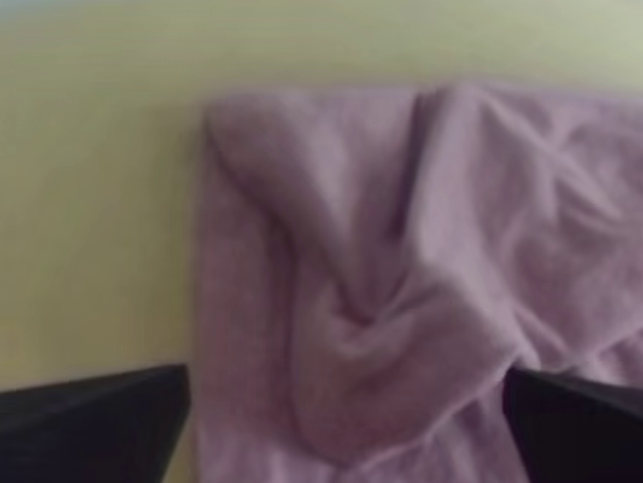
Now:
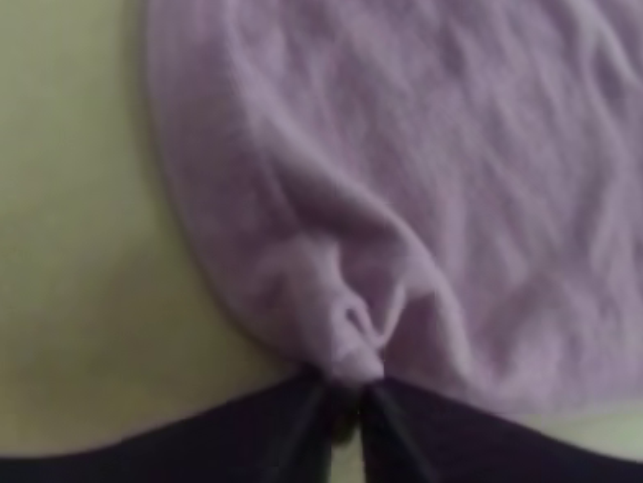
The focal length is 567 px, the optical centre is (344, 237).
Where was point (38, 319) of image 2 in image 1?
out of view
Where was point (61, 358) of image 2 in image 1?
out of view
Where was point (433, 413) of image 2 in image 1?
on the gripper
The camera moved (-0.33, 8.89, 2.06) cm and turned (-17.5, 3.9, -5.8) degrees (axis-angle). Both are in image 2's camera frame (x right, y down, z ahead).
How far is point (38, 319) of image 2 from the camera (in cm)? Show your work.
Match in image 1: out of view, so can't triangulate
Depth ≈ 10.8 cm
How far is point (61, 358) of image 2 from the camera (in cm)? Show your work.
Match in image 1: out of view, so can't triangulate
Depth ≈ 10.6 cm
